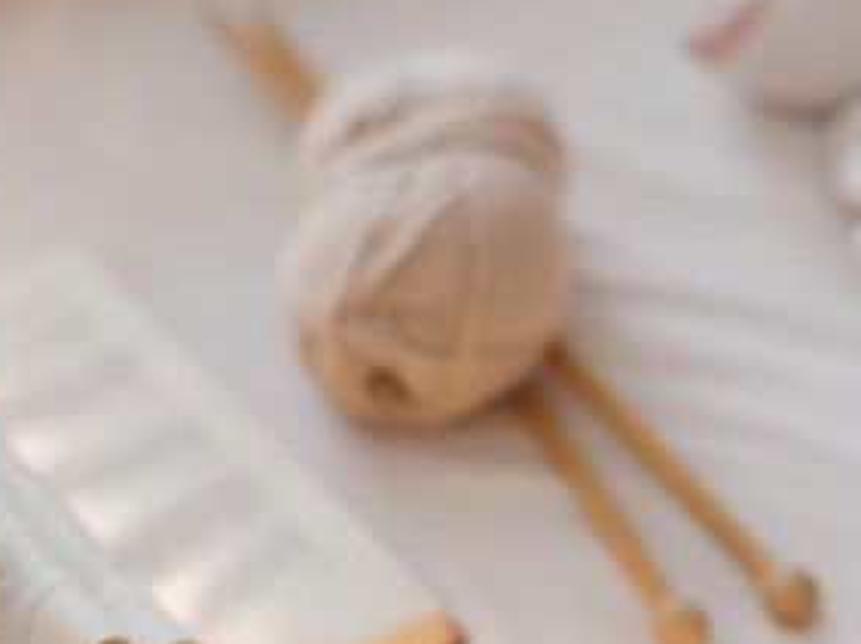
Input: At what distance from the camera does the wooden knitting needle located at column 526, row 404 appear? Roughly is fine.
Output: 38 inches
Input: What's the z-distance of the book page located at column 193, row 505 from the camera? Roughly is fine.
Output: 36 inches
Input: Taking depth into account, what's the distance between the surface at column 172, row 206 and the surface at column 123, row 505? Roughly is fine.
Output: 6 inches
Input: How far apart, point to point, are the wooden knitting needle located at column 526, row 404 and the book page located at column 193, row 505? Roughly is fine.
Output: 5 inches
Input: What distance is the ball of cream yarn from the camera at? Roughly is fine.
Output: 35 inches
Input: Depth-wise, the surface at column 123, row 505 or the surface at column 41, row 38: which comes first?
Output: the surface at column 123, row 505
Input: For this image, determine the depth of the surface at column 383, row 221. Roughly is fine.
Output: 36 inches
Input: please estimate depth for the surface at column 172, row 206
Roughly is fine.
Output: 40 inches
